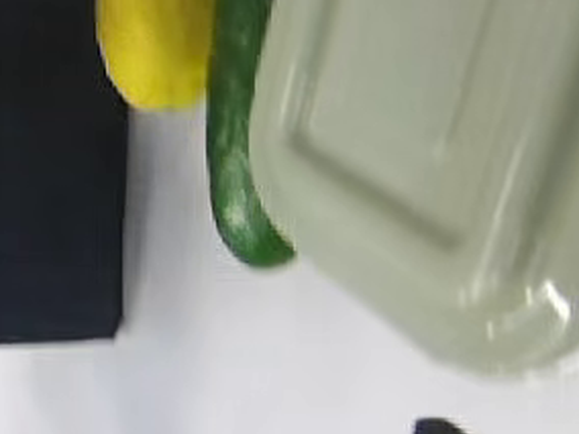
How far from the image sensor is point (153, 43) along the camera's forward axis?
32.1 centimetres

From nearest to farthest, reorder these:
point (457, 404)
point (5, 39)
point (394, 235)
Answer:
1. point (394, 235)
2. point (457, 404)
3. point (5, 39)

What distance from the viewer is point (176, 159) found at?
0.391m

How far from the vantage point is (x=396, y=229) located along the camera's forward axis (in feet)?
0.660

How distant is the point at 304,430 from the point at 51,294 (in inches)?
4.90

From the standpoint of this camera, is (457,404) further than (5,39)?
No

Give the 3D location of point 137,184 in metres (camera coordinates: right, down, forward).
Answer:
(-0.064, -0.014, 0.417)

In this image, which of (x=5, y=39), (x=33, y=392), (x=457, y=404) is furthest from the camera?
(x=33, y=392)

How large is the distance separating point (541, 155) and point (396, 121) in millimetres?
36

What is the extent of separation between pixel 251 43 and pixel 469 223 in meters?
0.109

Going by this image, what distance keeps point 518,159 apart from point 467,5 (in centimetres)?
3.0

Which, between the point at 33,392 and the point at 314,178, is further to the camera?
the point at 33,392

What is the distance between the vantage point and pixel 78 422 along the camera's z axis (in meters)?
0.481

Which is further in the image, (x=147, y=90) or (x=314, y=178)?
(x=147, y=90)

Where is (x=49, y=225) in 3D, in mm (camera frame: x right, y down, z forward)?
(-93, 3, 384)

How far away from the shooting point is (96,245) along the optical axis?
399 millimetres

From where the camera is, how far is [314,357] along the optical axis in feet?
1.077

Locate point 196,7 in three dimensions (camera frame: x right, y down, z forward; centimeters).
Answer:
(-3.0, -6.6, 32.1)

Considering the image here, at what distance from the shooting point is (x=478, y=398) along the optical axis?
271 mm

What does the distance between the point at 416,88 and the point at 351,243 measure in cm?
3.5

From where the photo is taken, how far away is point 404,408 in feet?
0.963

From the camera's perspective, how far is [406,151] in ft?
0.654

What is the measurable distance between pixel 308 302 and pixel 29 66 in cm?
13.6
